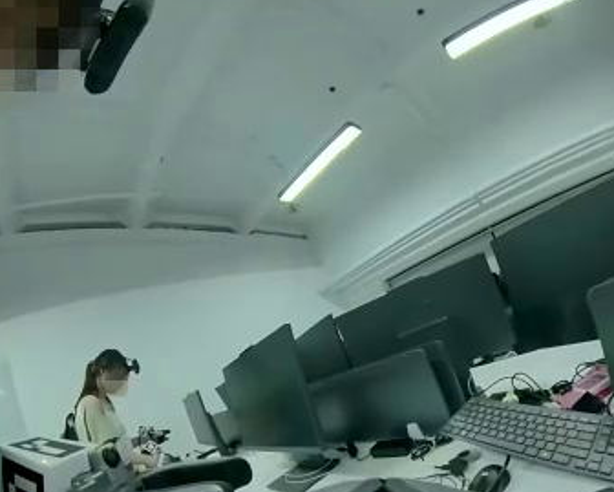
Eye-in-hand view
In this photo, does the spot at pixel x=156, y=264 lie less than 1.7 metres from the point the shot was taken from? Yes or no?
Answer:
No.
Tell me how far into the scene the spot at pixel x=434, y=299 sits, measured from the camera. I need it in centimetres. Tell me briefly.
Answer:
The spot at pixel x=434, y=299 sits 78.1 centimetres from the camera.
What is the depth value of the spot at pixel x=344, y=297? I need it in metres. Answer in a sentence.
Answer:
The distance from the camera to the spot at pixel x=344, y=297 is 4.466 metres.
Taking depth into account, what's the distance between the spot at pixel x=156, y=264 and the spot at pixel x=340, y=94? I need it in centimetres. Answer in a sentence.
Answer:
The straight-line distance between the spot at pixel x=156, y=264 and the spot at pixel x=340, y=94 is 275.5 centimetres.
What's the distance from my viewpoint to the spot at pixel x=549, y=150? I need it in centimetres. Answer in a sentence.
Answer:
Along the camera's viewing axis, the spot at pixel x=549, y=150 is 217.7 centimetres out.
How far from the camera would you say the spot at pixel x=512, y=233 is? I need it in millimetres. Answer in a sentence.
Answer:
The camera is separated from the spot at pixel x=512, y=233 by 668 millimetres.
